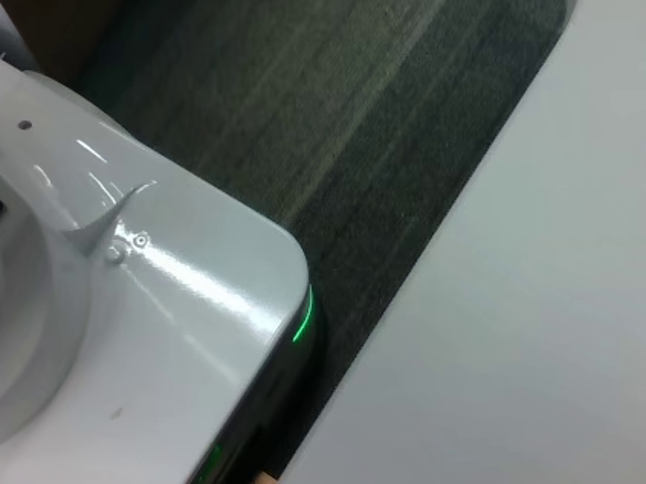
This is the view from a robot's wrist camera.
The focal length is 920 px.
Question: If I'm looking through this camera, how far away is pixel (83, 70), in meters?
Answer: 0.990 m.

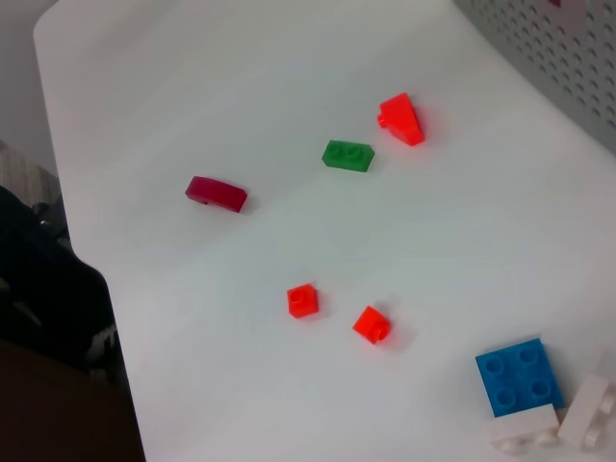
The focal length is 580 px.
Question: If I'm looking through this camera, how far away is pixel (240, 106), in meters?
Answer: 0.469 m.

